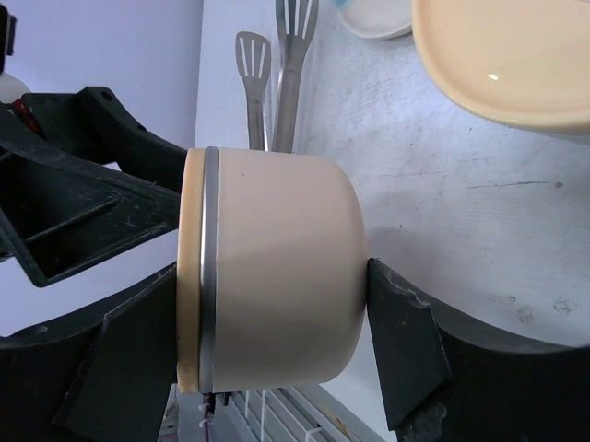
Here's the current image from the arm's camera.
- depth at point column 242, row 165 (cm): 15
- point column 97, row 375 depth (cm): 7
- camera depth of point column 30, row 169 (cm): 17
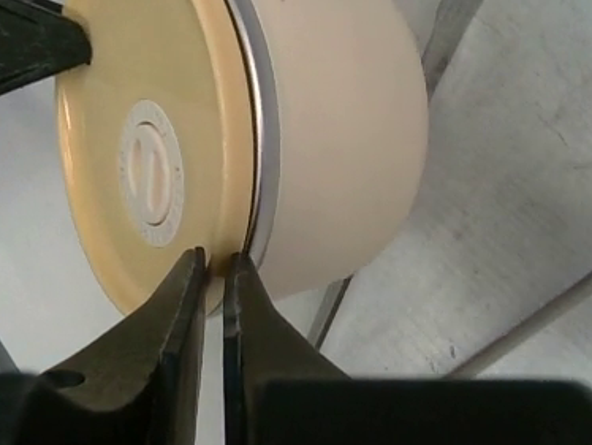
- depth at point column 27, row 34 (cm): 19
- point column 494, row 68 depth (cm): 25
- camera depth of point column 334, row 56 (cm): 16
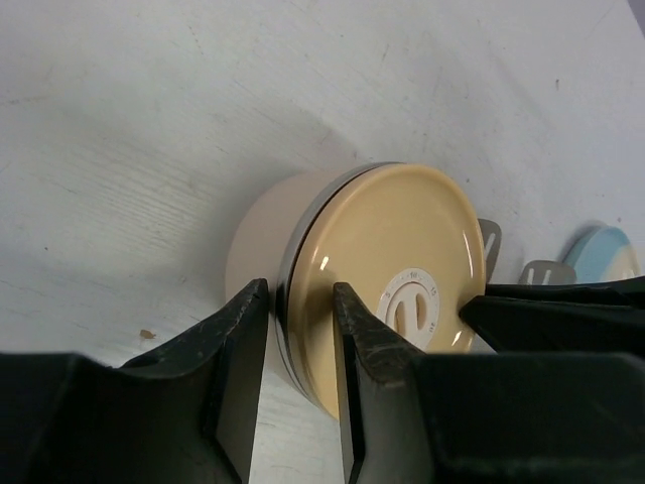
- depth at point column 628, row 266 (cm): 47
- point column 224, row 29 depth (cm): 19
- camera depth of point column 576, row 29 (cm): 38
